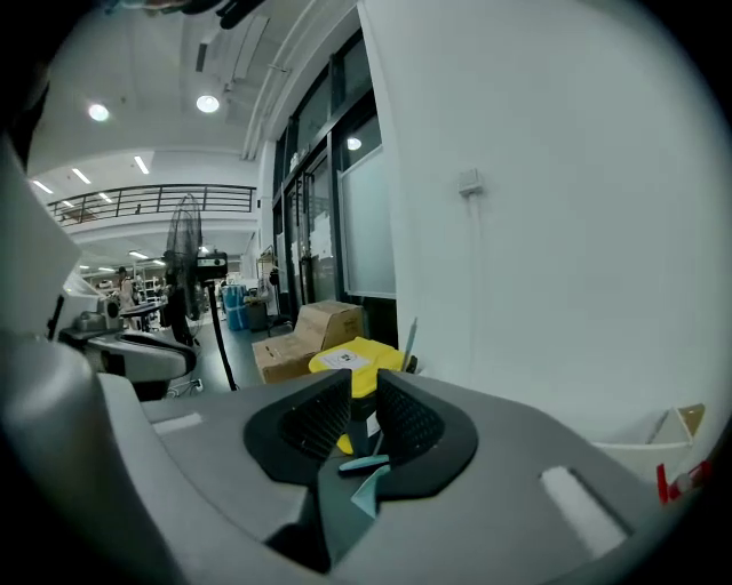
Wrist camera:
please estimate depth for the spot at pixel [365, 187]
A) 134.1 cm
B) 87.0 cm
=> A) 134.1 cm
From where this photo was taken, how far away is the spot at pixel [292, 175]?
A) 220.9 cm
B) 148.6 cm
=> A) 220.9 cm
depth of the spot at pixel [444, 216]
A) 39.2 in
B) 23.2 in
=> B) 23.2 in
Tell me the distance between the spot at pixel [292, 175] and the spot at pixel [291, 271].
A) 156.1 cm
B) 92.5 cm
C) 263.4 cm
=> A) 156.1 cm
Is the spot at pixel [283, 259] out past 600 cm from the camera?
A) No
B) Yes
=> A) No
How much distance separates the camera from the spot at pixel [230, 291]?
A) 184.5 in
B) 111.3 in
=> B) 111.3 in
